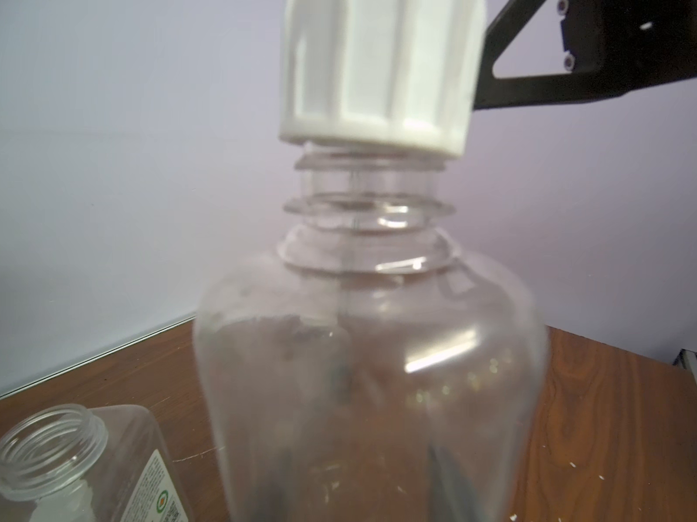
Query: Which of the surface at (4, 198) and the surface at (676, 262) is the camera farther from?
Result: the surface at (676, 262)
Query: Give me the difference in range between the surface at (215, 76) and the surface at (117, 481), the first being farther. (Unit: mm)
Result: roughly 340 millimetres
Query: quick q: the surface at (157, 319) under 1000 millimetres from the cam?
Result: yes
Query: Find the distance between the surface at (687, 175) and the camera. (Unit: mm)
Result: roughly 402 millimetres
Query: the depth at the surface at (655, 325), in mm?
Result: roughly 459 millimetres
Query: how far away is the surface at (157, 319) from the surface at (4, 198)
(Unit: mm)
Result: roughly 246 millimetres
